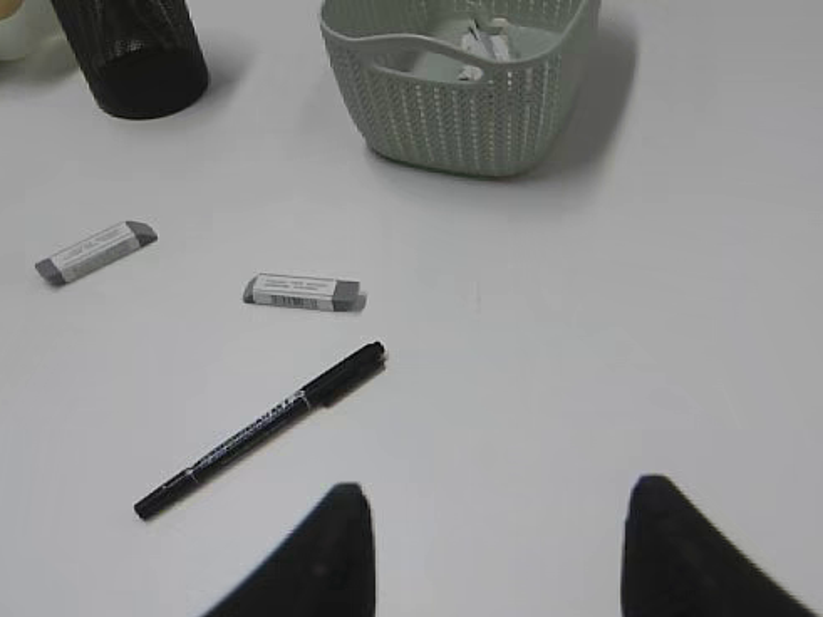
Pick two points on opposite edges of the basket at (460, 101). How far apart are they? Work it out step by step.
Real size ≈ 14.0 cm
Opposite edges: (339, 88), (575, 88)
Size in pixels = 575 - 339 = 236 px
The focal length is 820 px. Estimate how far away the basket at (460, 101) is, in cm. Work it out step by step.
Distance from the camera = focal length · real size / size in pixels = 820 · 14.0 / 236 = 48.6 cm
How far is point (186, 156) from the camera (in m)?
0.53
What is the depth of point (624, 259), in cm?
46.8
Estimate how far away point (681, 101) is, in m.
0.56
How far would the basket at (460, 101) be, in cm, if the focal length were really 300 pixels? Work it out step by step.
Distance from the camera = focal length · real size / size in pixels = 300 · 14.0 / 236 = 17.8 cm
